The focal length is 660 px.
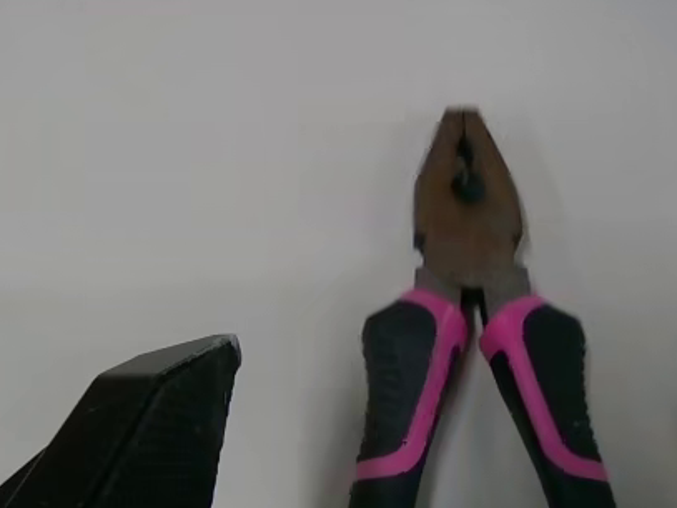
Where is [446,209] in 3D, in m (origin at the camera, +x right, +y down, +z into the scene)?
(0.028, -0.012, 0.168)

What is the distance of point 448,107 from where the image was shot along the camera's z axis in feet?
0.649

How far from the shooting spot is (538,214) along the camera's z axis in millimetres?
177

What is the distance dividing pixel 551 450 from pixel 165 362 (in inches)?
3.37

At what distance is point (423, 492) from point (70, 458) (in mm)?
91

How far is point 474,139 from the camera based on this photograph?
0.178 metres

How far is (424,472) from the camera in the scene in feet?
0.459

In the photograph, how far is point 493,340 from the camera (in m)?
0.146

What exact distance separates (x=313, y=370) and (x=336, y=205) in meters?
0.048

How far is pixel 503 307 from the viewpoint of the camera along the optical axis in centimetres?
14.8

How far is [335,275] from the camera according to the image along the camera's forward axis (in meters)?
0.165

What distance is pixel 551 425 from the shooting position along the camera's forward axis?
133 mm

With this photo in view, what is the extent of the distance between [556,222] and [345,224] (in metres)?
0.058

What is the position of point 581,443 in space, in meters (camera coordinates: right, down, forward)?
(0.051, 0.040, 0.130)

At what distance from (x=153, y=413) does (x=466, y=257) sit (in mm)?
102

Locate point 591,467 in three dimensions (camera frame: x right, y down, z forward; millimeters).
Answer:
(52, 44, 127)

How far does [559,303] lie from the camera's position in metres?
0.161
